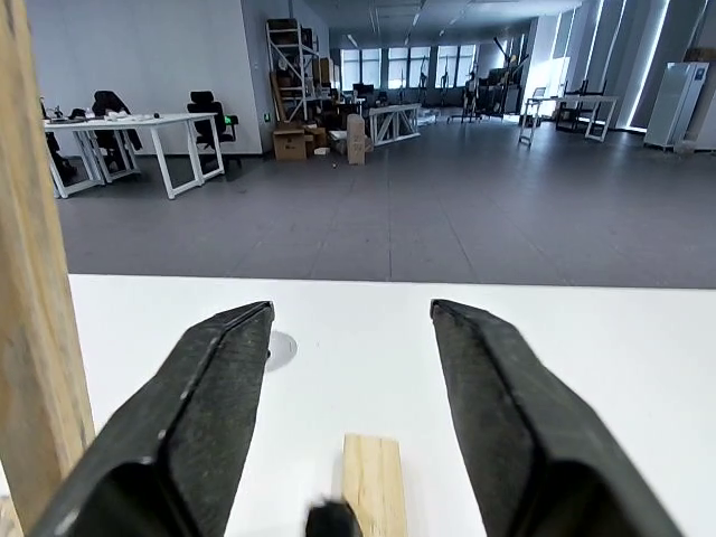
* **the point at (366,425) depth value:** 0.247 metres
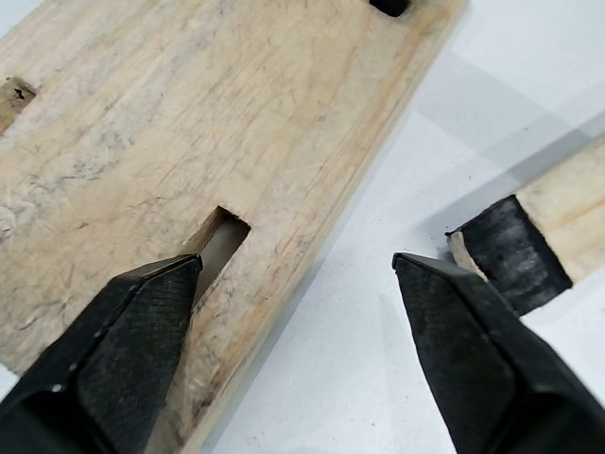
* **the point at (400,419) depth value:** 0.102 metres
